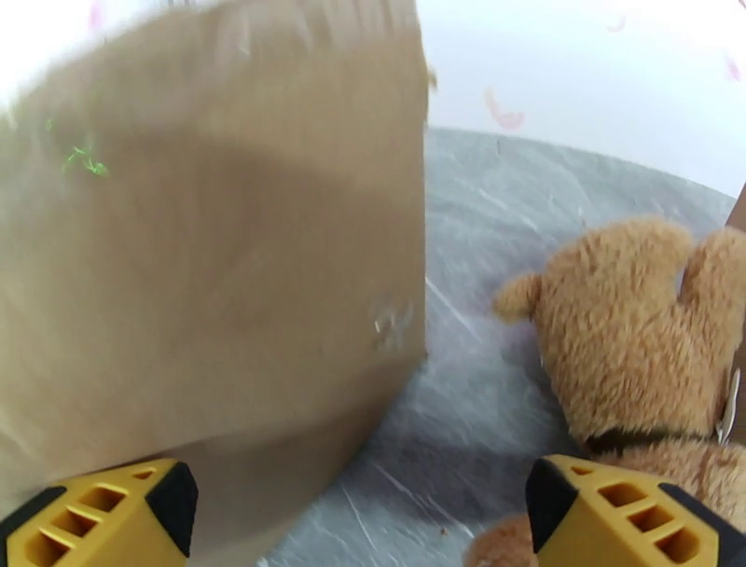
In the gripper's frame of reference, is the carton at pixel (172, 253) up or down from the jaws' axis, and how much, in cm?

5.4 cm up.

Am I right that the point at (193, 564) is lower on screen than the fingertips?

Yes.

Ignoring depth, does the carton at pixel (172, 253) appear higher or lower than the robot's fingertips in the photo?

In the photo, the carton at pixel (172, 253) appears higher than the robot's fingertips.

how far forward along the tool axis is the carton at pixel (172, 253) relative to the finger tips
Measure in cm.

2.0 cm from the fingertips.

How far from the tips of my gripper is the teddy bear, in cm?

That's about 14.6 cm.

